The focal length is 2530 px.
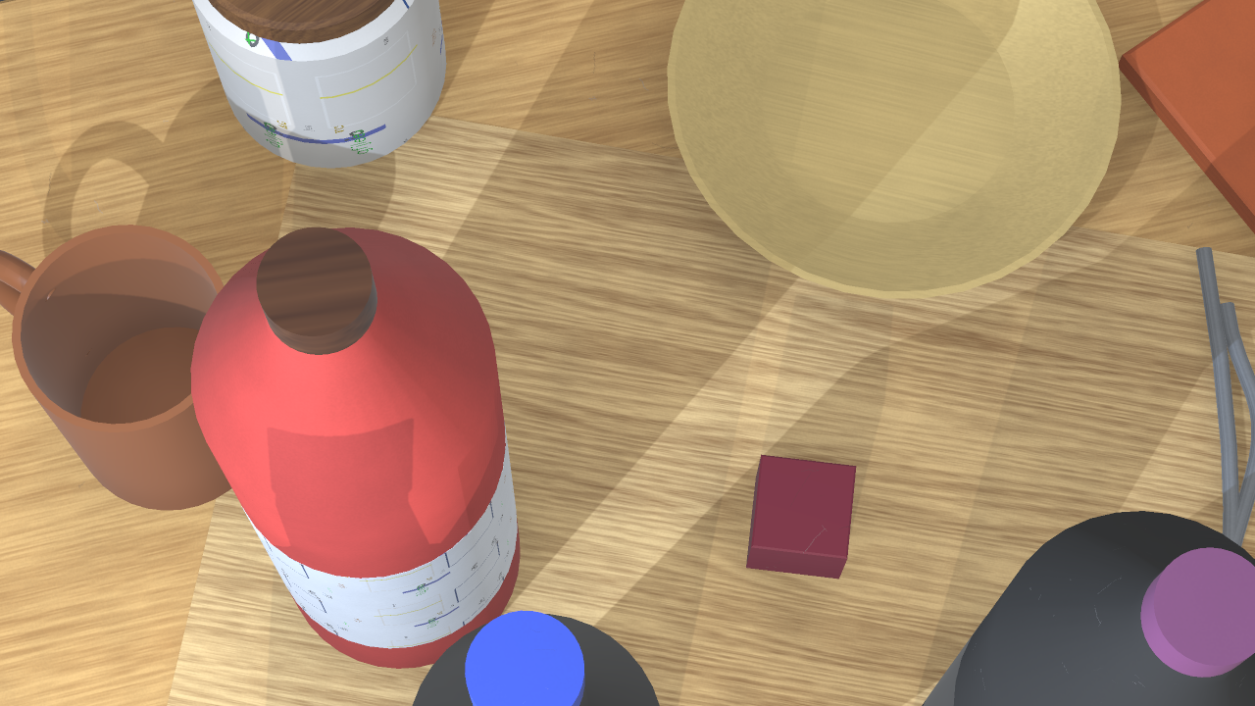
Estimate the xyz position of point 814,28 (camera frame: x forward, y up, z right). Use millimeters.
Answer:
(1013, 130, 75)

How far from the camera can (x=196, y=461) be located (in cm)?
90.6

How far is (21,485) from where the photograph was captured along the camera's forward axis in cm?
95.7

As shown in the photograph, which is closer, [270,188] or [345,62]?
[345,62]

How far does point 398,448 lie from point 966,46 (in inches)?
15.61

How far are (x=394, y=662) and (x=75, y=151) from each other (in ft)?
0.805

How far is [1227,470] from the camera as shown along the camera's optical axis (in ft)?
3.142

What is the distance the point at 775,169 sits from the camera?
992mm

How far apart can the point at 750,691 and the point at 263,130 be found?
11.16 inches

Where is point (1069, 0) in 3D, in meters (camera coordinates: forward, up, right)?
(0.999, 0.139, 0.175)

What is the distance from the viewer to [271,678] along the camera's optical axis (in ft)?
3.070

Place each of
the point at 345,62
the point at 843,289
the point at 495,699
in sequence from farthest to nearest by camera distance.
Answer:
the point at 843,289 → the point at 345,62 → the point at 495,699

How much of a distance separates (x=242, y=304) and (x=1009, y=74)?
413 millimetres

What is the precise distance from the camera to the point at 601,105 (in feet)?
3.303

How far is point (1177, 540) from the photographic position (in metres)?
0.687

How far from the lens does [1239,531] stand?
950 mm

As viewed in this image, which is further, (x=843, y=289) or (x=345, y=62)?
(x=843, y=289)

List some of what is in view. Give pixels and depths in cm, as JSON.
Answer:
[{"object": "plate", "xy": [895, 132], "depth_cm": 100.0}]
